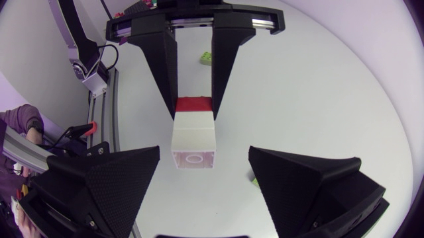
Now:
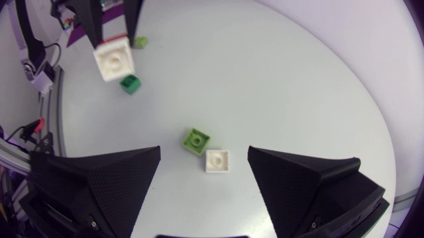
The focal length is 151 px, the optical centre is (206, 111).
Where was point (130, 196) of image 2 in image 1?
on the gripper
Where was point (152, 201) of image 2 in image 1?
[212, 224]
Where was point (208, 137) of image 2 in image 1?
hidden
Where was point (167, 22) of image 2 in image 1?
hidden
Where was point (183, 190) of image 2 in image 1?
[243, 217]
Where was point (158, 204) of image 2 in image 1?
[217, 227]
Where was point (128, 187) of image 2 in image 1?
on the gripper
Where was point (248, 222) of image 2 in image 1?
out of view
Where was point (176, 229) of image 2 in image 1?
out of view
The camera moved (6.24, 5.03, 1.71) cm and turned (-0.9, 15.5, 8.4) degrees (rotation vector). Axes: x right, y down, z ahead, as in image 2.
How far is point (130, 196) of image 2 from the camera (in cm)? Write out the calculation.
In image 1: it moves with the camera, so can't triangulate
Estimated depth ≈ 6.6 cm
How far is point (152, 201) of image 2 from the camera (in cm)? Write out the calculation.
In image 1: (212, 224)
Lens distortion: too large to triangulate
Estimated depth ≈ 18.2 cm
